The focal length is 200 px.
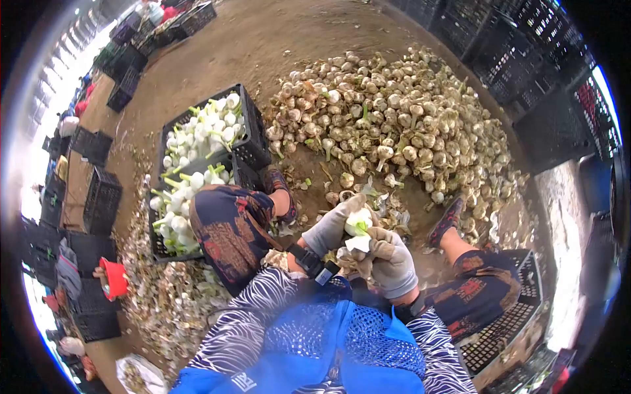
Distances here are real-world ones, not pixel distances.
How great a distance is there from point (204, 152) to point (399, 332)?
2.585 feet

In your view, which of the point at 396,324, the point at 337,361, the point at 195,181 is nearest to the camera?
the point at 337,361

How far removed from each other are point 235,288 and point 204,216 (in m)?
0.155

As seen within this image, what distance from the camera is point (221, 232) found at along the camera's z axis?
327mm

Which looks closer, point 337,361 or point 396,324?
point 337,361

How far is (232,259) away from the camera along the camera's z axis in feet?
1.105

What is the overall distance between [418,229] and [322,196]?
0.391 metres

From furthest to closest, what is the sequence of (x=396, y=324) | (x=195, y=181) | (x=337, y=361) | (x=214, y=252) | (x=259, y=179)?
(x=259, y=179) → (x=195, y=181) → (x=214, y=252) → (x=396, y=324) → (x=337, y=361)

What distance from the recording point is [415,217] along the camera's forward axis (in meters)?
0.713

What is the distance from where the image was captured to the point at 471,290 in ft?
0.942

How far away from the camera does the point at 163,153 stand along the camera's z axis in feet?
2.213

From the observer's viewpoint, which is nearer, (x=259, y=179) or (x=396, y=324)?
(x=396, y=324)

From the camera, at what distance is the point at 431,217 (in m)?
0.680

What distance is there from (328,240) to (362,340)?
18.8cm

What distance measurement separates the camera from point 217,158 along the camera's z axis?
0.614m

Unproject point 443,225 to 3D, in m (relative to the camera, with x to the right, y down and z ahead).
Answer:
(0.446, 0.101, 0.622)

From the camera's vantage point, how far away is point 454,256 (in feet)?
1.618

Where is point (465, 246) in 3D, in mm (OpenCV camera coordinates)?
(461, 158, 503)

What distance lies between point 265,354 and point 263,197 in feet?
1.293

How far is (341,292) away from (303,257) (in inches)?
4.27

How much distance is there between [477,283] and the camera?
0.289 meters

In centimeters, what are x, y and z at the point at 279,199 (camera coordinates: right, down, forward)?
(-13.0, 0.8, 64.3)
